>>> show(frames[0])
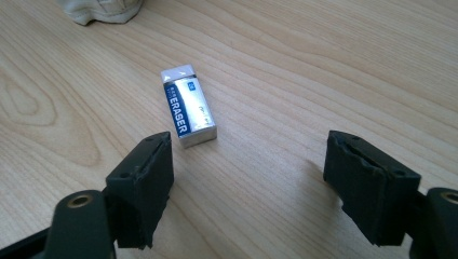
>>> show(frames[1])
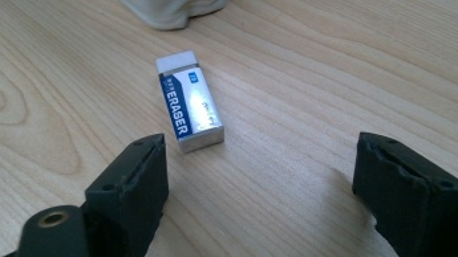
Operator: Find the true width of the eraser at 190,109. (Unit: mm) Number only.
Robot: 17
